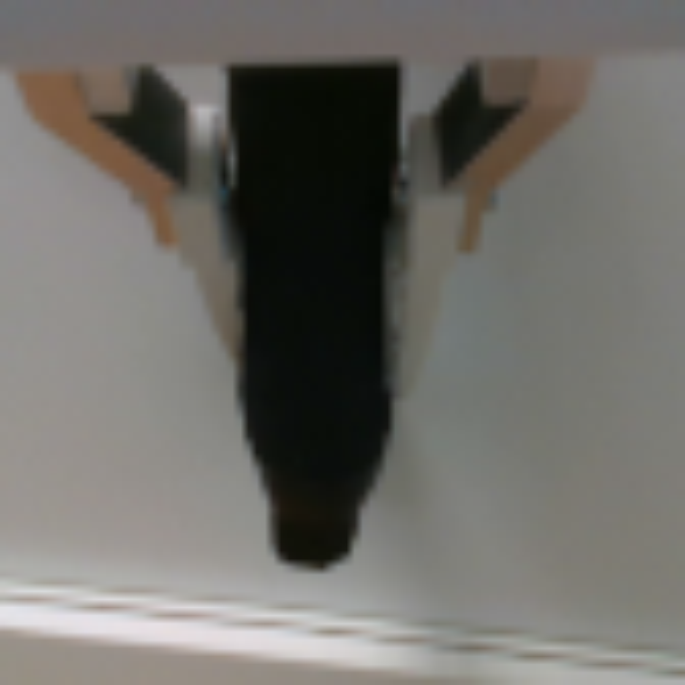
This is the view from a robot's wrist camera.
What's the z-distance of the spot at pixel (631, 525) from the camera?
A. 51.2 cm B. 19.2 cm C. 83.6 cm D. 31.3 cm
D. 31.3 cm
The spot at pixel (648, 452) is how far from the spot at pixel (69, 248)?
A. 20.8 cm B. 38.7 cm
A. 20.8 cm
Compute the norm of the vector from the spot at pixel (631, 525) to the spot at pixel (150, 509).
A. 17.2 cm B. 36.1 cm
A. 17.2 cm
